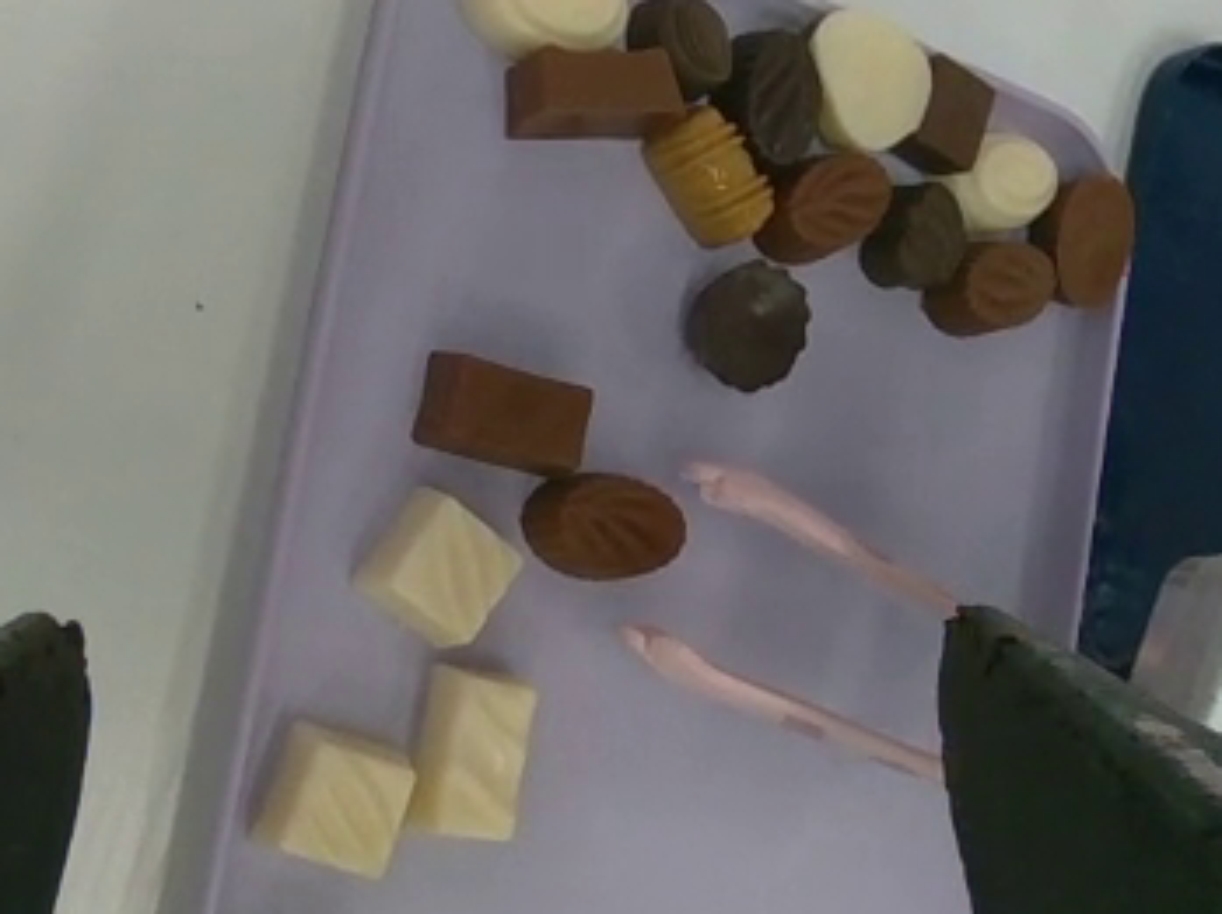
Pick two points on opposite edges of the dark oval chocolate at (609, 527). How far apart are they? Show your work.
Real span ≈ 3.6 cm
Endpoints: (523, 527), (684, 527)
Apparent span = 684 - 523 = 161 px
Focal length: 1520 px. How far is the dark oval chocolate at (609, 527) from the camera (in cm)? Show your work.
Depth = focal length × real span / apparent span = 1520 × 3.6 / 161 = 34.0 cm
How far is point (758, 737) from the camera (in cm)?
36.4
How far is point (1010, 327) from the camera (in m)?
0.39
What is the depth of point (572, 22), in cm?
32.8
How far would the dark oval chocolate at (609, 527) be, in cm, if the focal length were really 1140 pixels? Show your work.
Depth = focal length × real span / apparent span = 1140 × 3.6 / 161 = 25.5 cm
